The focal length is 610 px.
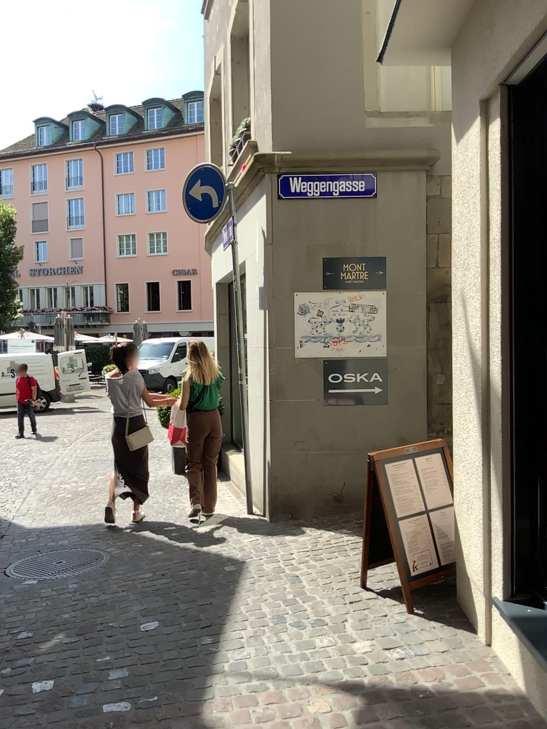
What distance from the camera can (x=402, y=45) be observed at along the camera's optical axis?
3264 millimetres

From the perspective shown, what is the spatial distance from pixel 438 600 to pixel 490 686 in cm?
79

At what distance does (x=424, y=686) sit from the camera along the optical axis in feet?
8.24

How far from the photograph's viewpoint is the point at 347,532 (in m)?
4.82

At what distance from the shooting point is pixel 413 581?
3.36 meters

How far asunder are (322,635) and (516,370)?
1.58 meters

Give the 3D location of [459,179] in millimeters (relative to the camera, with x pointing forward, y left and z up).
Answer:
(3020, -919, 914)

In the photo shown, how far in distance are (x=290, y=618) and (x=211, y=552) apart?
132cm

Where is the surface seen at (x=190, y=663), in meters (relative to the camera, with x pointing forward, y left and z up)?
(2.79, 0.39, -1.39)

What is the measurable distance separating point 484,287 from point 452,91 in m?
1.08

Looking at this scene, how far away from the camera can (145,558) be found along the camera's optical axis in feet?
14.2

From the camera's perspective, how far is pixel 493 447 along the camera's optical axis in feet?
8.85

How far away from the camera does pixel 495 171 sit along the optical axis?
2.66 meters

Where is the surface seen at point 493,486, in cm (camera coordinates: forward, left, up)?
(271, -98, -56)

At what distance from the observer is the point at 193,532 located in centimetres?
492

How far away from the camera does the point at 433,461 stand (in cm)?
350

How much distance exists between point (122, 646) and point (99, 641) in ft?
0.50
